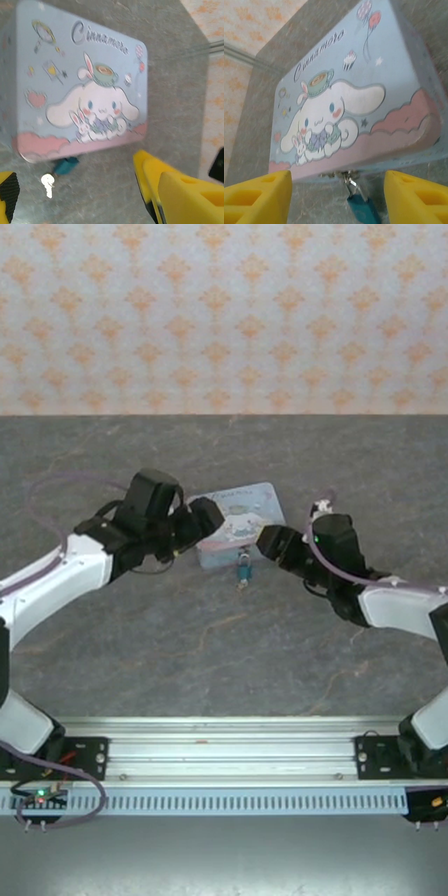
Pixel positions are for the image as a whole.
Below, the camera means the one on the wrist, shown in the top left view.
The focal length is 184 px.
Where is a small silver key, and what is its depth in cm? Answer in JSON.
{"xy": [48, 183], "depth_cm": 23.7}
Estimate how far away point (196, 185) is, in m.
0.072
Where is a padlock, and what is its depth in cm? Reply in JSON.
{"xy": [65, 165], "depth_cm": 22.5}
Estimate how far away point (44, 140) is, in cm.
15.0
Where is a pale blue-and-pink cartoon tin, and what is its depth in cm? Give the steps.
Location: (78, 79)
Edge pixels: (71, 13), (71, 156)
Span in pixels = 156 - 13 = 143 px
Actual span ~ 12.9 cm
Distance from the camera = focal length * actual span / span in pixels = 184 * 12.9 / 143 = 16.6 cm
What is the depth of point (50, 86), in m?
0.153
